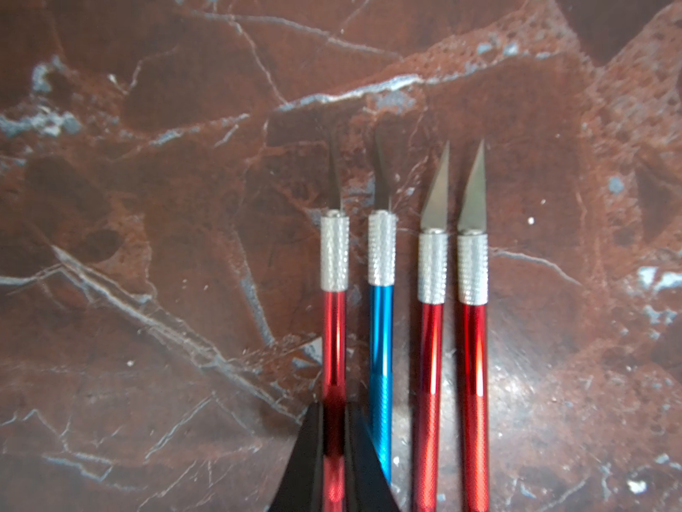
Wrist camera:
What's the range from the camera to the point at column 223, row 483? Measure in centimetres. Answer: About 10.3 centimetres.
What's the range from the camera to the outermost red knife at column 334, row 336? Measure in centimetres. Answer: About 9.1 centimetres.
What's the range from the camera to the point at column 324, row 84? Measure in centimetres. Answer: About 8.5 centimetres.
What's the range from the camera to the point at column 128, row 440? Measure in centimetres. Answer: About 10.0 centimetres.
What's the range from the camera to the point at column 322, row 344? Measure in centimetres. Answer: About 9.7 centimetres.
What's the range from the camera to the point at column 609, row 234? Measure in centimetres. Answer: About 9.3 centimetres.
